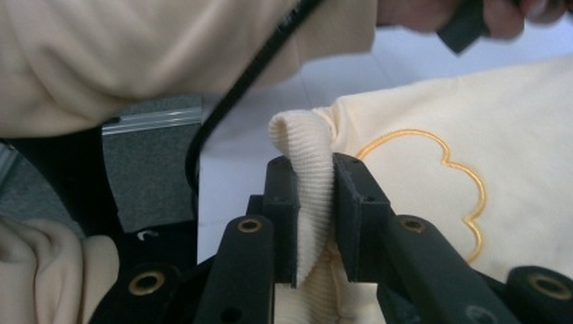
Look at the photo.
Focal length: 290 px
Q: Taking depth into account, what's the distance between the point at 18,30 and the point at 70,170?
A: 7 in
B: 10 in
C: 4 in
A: A
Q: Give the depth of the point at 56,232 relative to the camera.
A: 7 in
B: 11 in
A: B
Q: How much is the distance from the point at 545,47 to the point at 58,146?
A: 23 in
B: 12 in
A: A
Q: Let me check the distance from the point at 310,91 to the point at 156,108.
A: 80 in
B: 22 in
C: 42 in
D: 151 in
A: C
